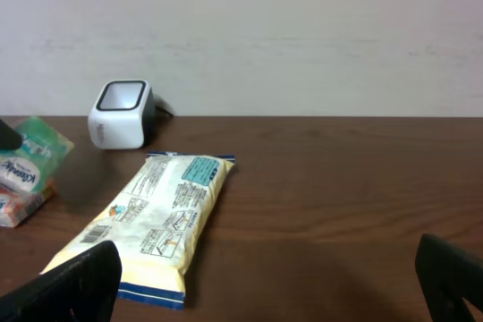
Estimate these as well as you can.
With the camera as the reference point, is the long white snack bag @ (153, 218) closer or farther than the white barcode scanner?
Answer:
closer
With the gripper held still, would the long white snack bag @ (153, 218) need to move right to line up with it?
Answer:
Yes.
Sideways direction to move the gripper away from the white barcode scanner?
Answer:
right
